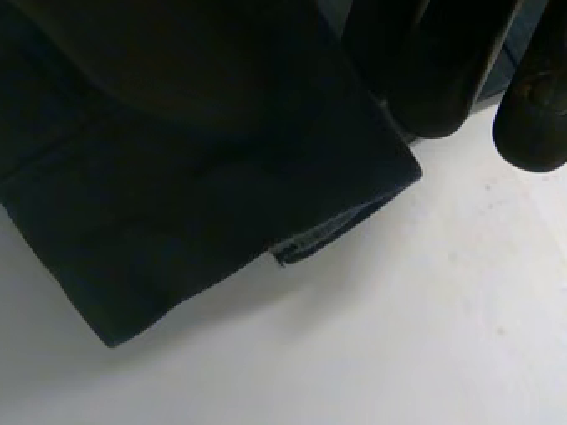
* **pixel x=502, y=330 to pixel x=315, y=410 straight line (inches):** 3.0
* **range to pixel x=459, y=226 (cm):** 22.2
